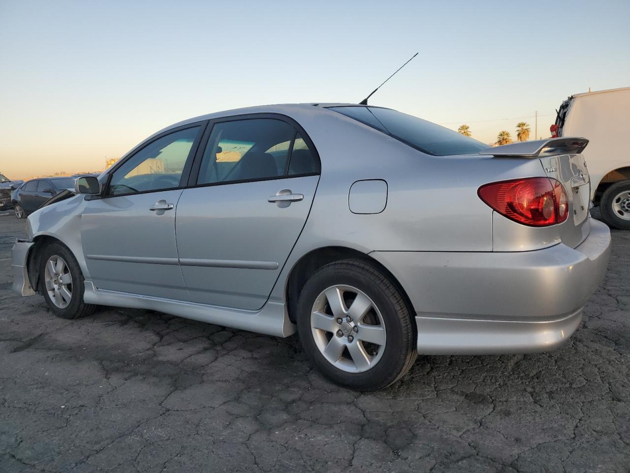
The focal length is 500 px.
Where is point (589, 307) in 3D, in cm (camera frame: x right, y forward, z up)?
(212, 387, -55)

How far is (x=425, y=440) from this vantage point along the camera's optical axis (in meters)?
2.20

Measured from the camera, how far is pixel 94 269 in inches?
157

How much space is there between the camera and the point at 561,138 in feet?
8.13

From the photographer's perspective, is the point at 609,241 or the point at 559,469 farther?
the point at 609,241

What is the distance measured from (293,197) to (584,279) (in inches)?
58.9

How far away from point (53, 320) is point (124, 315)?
1.92 feet

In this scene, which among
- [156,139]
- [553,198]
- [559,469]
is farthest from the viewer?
[156,139]

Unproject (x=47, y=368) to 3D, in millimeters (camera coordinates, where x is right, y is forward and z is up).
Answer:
(-1718, 3219, -846)

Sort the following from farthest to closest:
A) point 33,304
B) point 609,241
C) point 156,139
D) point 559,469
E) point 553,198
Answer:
point 33,304, point 156,139, point 609,241, point 553,198, point 559,469

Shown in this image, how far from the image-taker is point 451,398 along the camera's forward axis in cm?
258

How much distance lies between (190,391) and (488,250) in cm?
176

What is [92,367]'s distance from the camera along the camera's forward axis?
10.5 feet

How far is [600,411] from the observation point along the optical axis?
2350 millimetres

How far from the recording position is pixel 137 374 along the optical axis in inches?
121

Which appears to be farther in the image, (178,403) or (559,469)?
(178,403)

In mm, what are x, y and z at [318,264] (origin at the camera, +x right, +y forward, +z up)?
(22, 2922, -165)

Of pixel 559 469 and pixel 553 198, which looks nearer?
pixel 559 469

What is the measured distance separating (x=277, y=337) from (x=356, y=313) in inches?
48.0

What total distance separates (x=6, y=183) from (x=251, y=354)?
21.9 meters

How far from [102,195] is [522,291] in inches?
125

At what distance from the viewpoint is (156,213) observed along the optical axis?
3459mm

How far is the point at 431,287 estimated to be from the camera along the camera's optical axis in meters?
2.36
